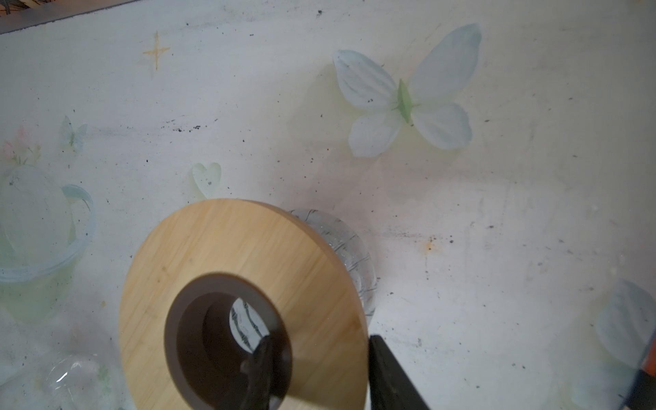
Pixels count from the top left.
Prompt: Depth-wise, how much farther is the surface at [123, 37] than the surface at [535, 86]?
Response: 0.093 m

Prompt: Between the surface at [518, 39] and the surface at [110, 338], how far is it?
Response: 0.466 m

Prompt: How far does the camera sit from the surface at [110, 338]?
Response: 0.267 m

Prompt: Using depth, how far is the surface at [568, 35] from the surface at [535, 86]?
Response: 0.033 m

Prompt: Tell me the distance between the surface at [526, 347] and the surface at [511, 280].
Response: 0.045 m

Prompt: How far from the camera would you say the surface at [568, 35] is?
Response: 0.150 m

